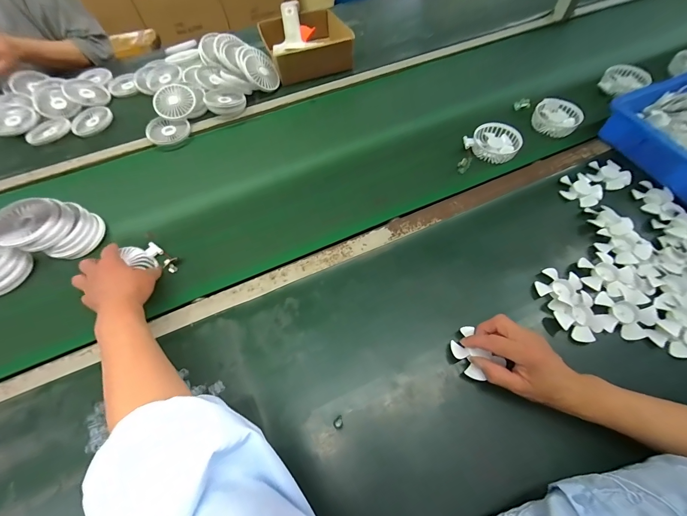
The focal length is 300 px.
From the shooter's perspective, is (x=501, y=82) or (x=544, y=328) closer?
(x=544, y=328)

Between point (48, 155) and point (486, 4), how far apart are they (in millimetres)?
1427

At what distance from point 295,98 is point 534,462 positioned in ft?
2.623

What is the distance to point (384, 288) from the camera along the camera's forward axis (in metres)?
0.471

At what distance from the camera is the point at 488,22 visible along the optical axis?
108.5 centimetres

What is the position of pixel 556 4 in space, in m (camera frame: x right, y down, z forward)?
(0.698, -0.827, 0.982)

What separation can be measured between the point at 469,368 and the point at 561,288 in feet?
0.667

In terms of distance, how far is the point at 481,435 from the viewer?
0.373 m

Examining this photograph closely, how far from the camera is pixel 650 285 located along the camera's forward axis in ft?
1.456

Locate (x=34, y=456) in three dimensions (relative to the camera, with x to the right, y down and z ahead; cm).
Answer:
(-37.6, 24.2, 36.6)

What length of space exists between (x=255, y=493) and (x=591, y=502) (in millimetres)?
278

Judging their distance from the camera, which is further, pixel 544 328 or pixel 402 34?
pixel 402 34

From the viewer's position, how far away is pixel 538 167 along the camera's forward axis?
1.862 feet

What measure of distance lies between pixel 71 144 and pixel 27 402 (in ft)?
1.852

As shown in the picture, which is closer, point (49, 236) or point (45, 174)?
point (49, 236)

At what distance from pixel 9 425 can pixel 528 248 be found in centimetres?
77.5

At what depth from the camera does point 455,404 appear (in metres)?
0.391

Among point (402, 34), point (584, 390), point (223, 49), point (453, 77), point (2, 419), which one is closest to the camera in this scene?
point (584, 390)

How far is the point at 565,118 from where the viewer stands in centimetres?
67.1

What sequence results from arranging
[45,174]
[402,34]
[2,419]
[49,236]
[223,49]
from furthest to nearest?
[402,34] → [223,49] → [45,174] → [49,236] → [2,419]

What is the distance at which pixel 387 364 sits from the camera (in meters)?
0.413

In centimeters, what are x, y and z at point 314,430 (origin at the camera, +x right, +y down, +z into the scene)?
(-3.6, 21.3, 37.2)

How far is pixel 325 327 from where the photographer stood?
1.418 feet
